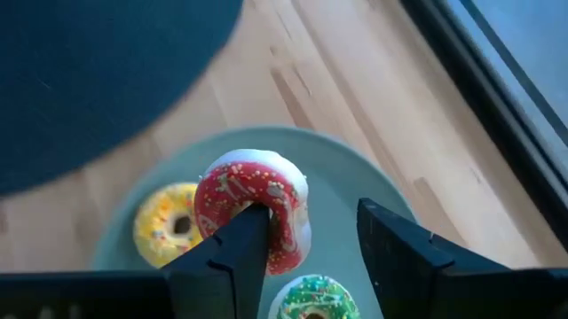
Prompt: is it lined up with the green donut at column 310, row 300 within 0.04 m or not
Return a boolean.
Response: False

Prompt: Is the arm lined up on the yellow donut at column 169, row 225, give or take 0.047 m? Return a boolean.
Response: False

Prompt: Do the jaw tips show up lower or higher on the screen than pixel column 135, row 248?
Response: Higher.

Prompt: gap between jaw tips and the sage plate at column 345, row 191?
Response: 0.087 m.

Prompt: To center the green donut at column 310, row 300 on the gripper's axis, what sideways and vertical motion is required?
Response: 0.001 m to the right; 0.072 m down.

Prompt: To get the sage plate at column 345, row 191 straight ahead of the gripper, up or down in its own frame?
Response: Down.

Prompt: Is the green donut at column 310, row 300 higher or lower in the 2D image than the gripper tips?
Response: Lower.

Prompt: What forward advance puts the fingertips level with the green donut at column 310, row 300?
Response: 0.025 m.

